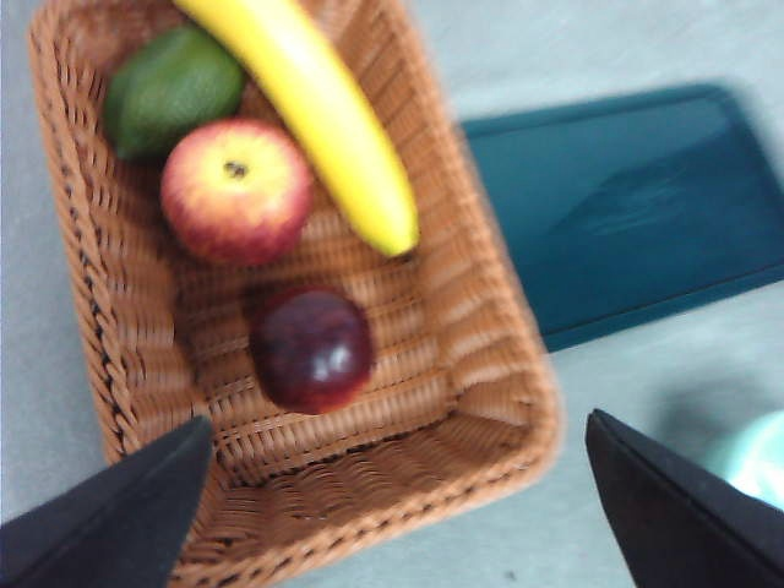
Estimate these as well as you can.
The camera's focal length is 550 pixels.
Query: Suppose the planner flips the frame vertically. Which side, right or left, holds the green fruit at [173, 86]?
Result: Left.
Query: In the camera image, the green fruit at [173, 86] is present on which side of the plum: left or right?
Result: Left.
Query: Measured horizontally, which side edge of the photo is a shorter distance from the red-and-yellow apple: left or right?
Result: Left.
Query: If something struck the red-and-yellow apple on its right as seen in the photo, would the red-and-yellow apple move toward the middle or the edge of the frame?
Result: The edge.
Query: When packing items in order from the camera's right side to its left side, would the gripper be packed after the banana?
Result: No.
